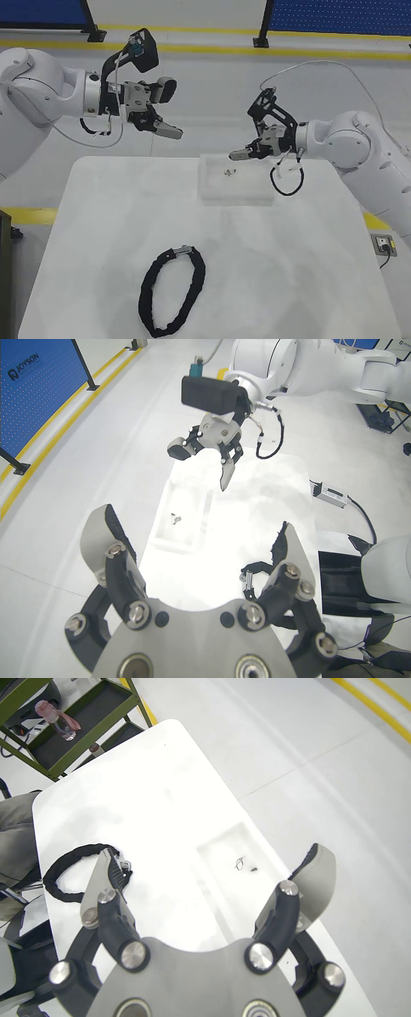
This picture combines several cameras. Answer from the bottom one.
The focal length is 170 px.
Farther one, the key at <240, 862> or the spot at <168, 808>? The spot at <168, 808>.
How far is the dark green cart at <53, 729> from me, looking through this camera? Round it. Approx. 90 cm.
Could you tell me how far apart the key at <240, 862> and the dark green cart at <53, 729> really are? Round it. Approx. 133 cm.
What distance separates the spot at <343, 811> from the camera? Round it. Approx. 102 cm.
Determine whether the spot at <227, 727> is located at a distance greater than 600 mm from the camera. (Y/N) Y.
